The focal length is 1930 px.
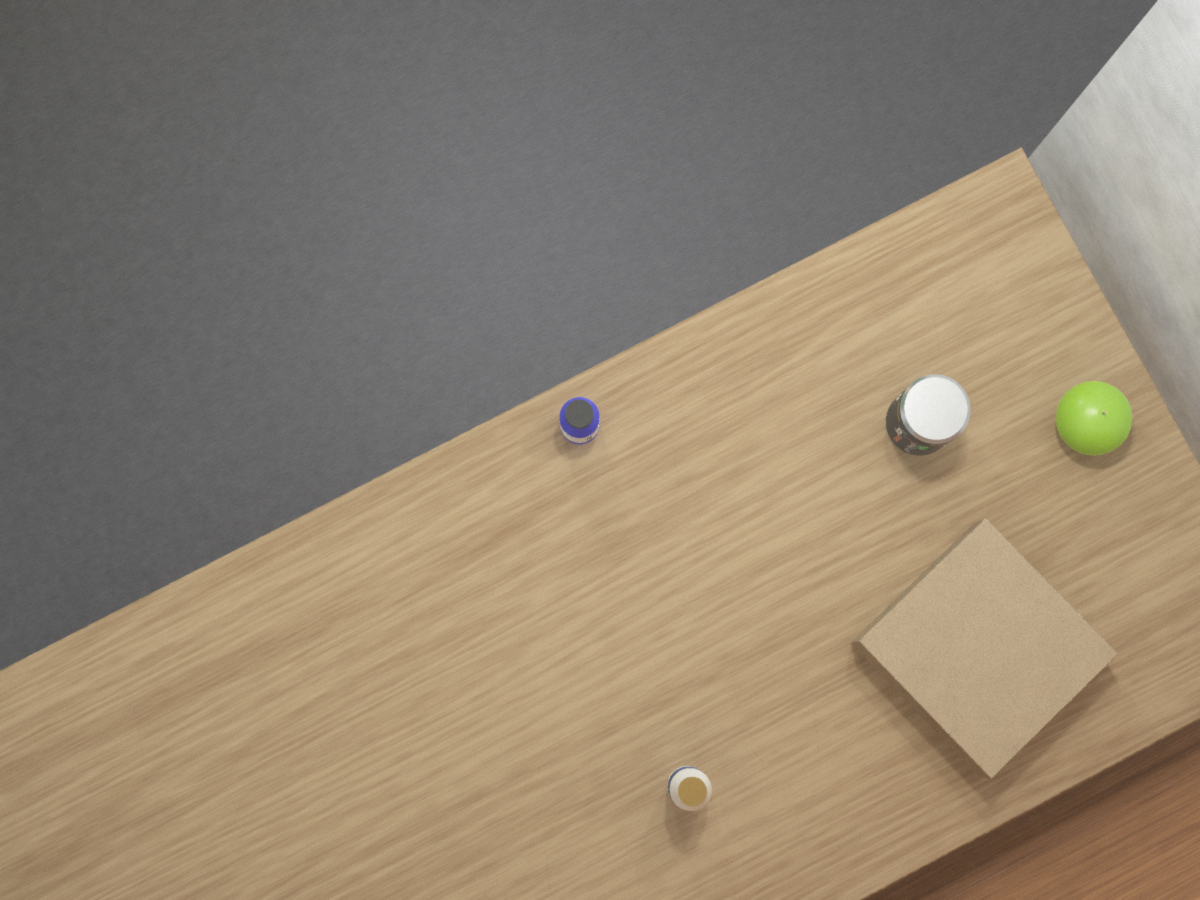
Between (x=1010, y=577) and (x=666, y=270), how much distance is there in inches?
41.88

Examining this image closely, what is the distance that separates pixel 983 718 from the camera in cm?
202.9

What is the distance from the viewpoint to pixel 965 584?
6.712 feet

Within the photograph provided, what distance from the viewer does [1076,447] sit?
6.849 feet

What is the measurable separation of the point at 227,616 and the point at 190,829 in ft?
0.758

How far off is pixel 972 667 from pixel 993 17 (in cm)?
135.7

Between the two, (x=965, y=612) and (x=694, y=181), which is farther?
(x=694, y=181)

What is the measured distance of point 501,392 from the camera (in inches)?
115.98

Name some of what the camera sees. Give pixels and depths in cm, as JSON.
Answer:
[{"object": "bottle", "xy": [689, 788], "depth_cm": 197.7}, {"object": "box", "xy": [984, 649], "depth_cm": 203.8}]

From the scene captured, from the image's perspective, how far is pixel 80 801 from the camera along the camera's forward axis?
208.2cm

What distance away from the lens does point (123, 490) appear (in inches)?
115.18

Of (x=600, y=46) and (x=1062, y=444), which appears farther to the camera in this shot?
(x=600, y=46)

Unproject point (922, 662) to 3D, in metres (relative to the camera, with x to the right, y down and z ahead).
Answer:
(0.340, 0.224, 2.036)

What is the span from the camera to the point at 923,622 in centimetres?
204.1

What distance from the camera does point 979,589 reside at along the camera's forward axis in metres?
2.045

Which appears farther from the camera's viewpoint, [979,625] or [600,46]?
[600,46]

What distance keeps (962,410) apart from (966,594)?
0.641 feet

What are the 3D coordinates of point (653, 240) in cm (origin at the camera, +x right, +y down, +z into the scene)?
(8.2, -32.2, 297.6)
